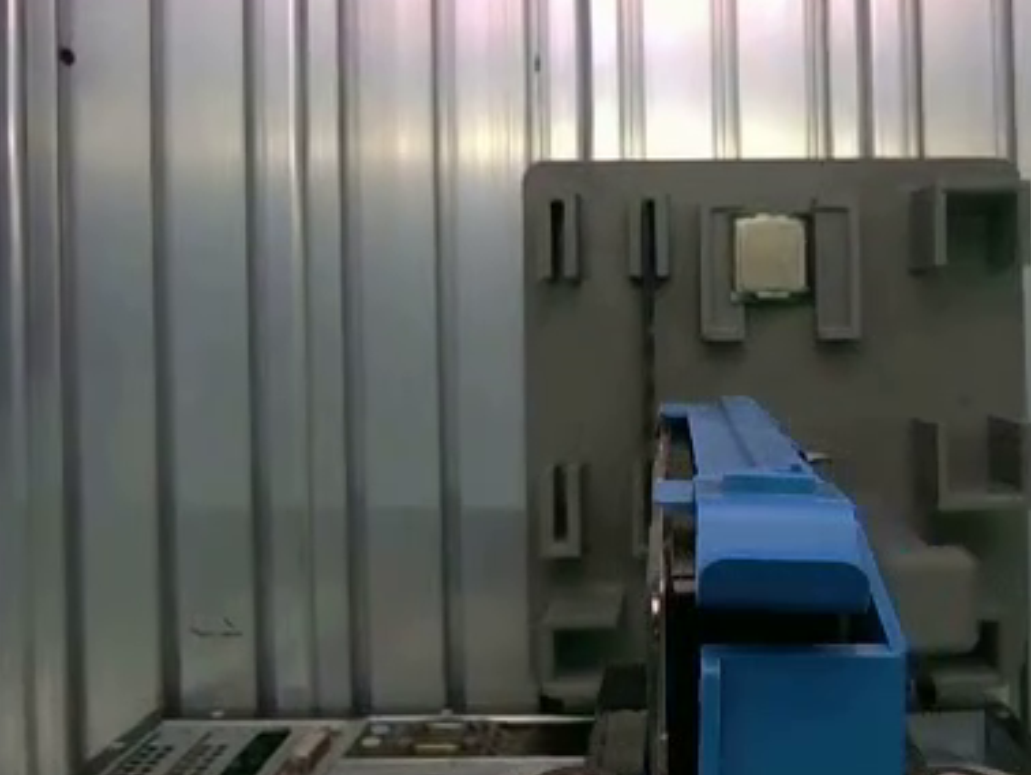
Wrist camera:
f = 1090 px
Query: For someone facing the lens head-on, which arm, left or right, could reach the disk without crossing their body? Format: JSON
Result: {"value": "left"}
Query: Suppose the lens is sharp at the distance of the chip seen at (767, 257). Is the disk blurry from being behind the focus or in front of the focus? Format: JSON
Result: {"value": "in front of the focus"}
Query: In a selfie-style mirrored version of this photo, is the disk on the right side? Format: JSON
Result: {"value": "no"}
